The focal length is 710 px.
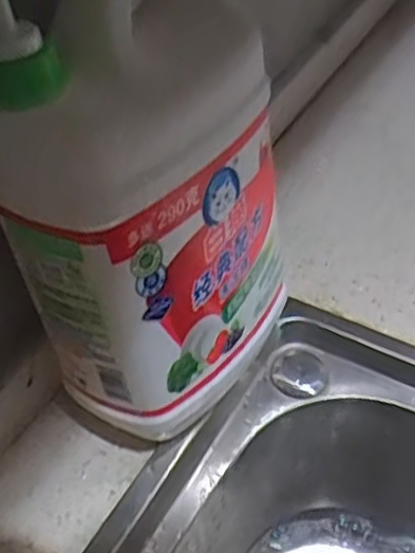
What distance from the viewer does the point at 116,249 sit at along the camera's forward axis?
313 mm

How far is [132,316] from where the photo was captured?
341 millimetres

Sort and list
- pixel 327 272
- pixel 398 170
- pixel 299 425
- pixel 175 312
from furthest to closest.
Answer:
pixel 398 170 → pixel 327 272 → pixel 299 425 → pixel 175 312

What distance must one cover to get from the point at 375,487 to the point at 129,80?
1.127ft

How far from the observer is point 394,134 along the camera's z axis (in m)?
0.641

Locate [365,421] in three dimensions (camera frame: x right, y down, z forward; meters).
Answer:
(0.107, 0.097, 0.468)

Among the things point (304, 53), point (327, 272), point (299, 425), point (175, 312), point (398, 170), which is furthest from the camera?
point (304, 53)

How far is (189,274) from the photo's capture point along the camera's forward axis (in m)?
0.353

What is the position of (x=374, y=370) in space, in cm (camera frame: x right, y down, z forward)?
(11.2, 6.3, 47.0)

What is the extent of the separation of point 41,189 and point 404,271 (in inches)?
12.33

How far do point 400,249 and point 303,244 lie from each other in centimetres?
7.5

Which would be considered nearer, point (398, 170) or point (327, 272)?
point (327, 272)

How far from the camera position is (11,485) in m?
0.402

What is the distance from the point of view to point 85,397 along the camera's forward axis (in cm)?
39.9

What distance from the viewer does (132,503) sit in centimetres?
39.2

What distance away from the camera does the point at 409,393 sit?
18.11 inches

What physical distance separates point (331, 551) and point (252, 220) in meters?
0.285

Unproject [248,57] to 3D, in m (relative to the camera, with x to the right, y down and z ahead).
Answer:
(0.021, -0.106, 0.357)

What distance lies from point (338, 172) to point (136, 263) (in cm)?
32.4

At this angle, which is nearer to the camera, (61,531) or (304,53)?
(61,531)

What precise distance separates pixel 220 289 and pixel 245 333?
0.143 ft

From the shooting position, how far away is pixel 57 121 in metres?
0.295

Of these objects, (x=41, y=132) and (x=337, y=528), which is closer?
(x=41, y=132)
